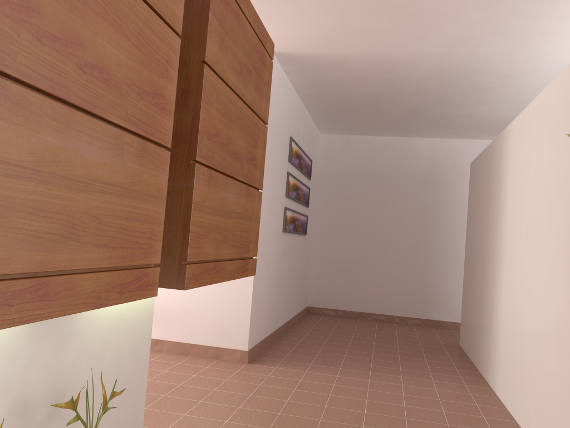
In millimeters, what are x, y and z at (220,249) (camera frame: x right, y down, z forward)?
(-255, 140, 1957)

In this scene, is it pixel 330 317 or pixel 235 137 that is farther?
pixel 330 317

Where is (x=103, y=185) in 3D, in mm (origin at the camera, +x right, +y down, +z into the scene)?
(-415, -64, 1131)

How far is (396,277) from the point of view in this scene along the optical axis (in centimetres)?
659

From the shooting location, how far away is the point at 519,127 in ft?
11.3

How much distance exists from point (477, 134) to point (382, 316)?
8.70 ft

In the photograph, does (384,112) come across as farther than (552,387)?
Yes

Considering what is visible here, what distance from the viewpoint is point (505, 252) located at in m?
3.59

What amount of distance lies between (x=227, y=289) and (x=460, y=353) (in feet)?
8.32

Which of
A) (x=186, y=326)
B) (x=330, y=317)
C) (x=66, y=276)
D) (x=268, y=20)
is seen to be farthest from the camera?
(x=330, y=317)

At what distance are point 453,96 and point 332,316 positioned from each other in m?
3.33

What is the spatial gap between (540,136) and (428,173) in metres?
3.70

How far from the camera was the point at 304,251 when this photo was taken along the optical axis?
625 centimetres

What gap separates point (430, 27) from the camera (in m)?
3.34

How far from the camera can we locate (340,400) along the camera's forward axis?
3.14 m

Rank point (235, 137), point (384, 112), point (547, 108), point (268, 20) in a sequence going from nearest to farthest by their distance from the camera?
point (235, 137)
point (547, 108)
point (268, 20)
point (384, 112)

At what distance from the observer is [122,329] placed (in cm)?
198

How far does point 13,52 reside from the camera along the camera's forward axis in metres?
0.84

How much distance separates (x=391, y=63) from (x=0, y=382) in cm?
359

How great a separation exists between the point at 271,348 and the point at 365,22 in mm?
2830

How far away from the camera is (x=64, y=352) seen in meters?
1.63

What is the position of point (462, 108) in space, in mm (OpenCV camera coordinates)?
(1850, -1101, 5150)
